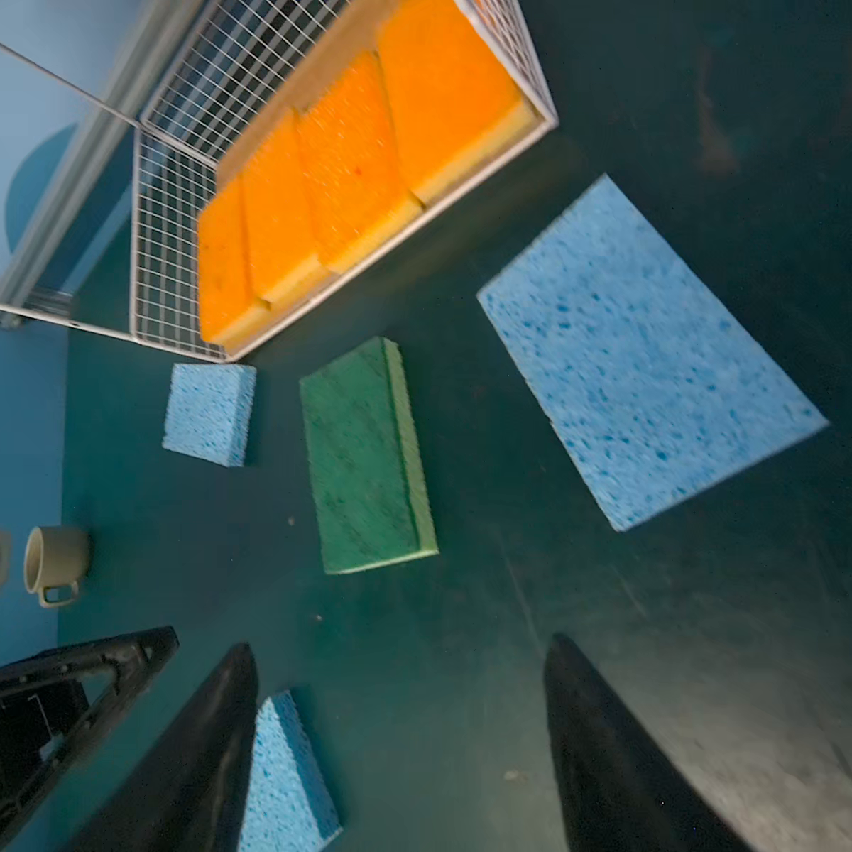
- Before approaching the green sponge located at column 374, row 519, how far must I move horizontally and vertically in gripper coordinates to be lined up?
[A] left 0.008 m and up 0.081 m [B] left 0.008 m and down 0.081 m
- [B]
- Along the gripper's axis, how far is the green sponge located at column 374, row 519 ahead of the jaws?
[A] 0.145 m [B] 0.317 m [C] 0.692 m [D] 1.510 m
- [A]
